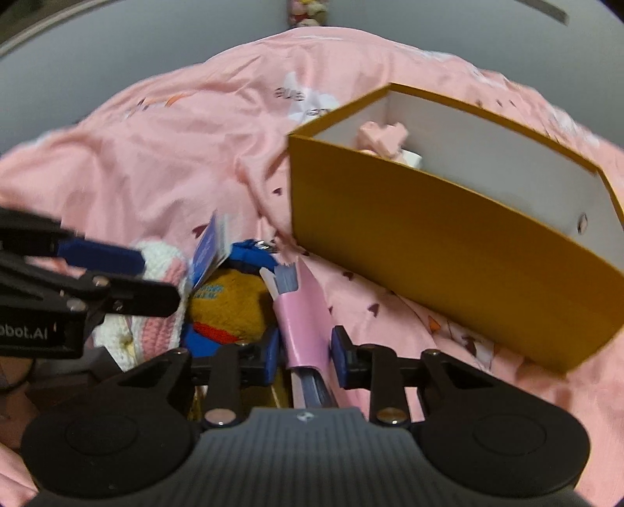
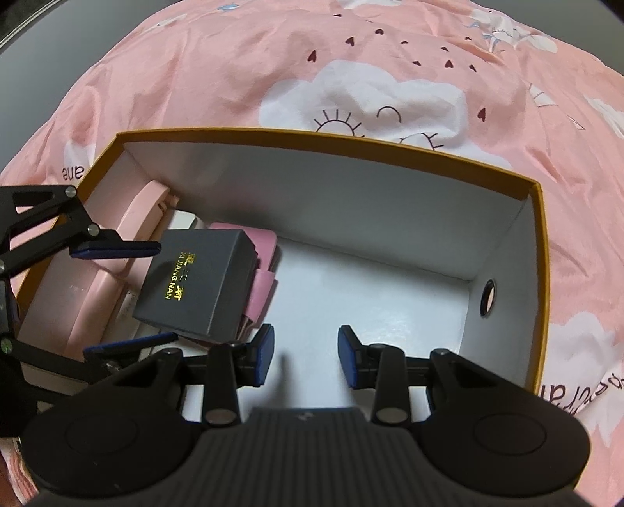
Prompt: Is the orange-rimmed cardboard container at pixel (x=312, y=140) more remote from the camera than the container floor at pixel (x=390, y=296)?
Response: No.

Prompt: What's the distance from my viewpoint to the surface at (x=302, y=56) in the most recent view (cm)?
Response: 25.1 cm.

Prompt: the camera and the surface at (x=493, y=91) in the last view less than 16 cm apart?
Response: No.

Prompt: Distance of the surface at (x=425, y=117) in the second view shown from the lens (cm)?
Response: 22.3 cm.

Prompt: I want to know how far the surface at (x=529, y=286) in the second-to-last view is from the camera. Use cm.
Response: 15.5 cm.

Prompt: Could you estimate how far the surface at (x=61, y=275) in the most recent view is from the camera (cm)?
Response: 17.4 cm.

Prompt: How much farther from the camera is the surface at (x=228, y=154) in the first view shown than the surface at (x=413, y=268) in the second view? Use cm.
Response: 10.6 cm.

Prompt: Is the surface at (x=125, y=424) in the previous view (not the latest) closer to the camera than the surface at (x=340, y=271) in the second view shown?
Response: Yes.

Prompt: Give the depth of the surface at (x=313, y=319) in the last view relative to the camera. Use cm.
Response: 21.5 cm.

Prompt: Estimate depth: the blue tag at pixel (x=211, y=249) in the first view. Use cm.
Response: 19.3 cm.

